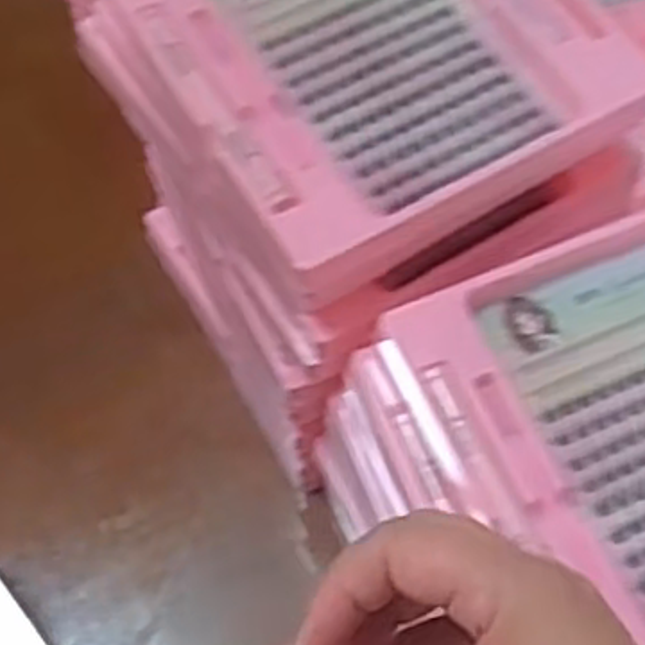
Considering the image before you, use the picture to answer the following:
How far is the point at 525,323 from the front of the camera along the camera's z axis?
530 mm

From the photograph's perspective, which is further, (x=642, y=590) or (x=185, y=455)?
(x=185, y=455)

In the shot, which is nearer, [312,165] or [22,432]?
[312,165]

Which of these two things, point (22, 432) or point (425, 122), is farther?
point (22, 432)

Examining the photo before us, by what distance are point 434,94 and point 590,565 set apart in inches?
8.97

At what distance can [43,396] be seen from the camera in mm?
740

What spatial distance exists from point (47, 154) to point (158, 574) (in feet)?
0.95

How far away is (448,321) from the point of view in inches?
20.19

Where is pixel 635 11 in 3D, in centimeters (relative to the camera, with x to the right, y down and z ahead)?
(28.8, -28.4, 109.8)

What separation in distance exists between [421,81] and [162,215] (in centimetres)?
24.1

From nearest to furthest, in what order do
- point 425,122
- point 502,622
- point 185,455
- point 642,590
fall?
point 502,622
point 642,590
point 425,122
point 185,455

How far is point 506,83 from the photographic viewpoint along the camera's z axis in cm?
55.2

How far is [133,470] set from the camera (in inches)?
28.17

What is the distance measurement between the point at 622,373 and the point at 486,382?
0.07m

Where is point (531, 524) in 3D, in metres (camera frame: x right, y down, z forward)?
(0.085, 0.082, 0.468)

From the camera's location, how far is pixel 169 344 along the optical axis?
748 mm

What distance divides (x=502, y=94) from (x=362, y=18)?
0.08m

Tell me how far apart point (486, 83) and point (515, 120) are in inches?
0.97

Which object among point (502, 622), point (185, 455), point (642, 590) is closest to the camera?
point (502, 622)

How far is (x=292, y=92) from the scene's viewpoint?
1.799 feet

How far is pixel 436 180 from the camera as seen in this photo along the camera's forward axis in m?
0.52

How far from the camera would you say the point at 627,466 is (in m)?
0.50

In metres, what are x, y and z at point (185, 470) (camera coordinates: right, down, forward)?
(-0.083, 0.090, 0.709)
